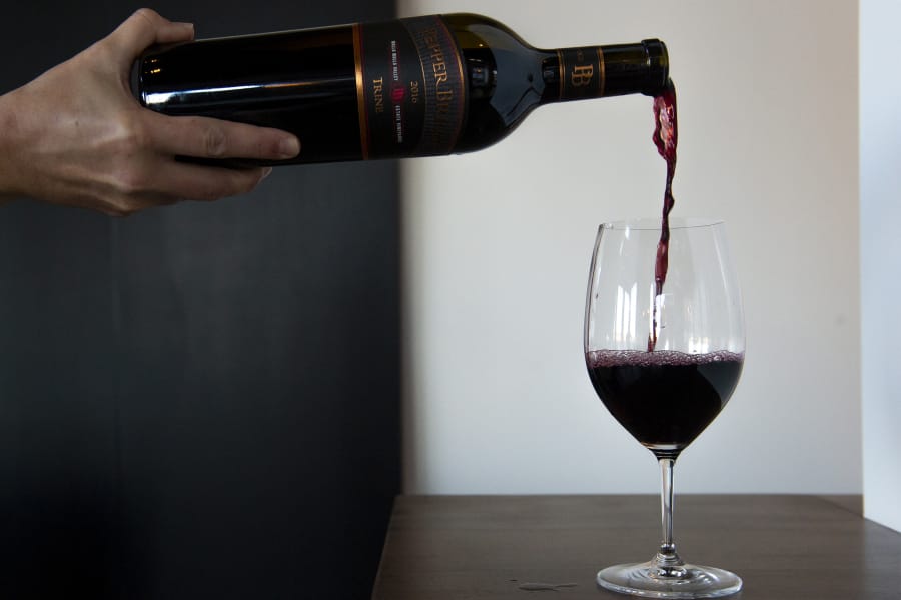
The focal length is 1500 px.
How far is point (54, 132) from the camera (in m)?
0.830
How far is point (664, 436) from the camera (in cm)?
79.4
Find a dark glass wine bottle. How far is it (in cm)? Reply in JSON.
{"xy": [389, 82], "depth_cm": 81.5}
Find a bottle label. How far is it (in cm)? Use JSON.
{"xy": [408, 87], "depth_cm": 81.7}
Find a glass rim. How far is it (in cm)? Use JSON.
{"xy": [657, 223], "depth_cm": 79.4}
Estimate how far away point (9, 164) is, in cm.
85.2
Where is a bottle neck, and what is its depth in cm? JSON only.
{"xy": [605, 71], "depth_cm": 84.7}
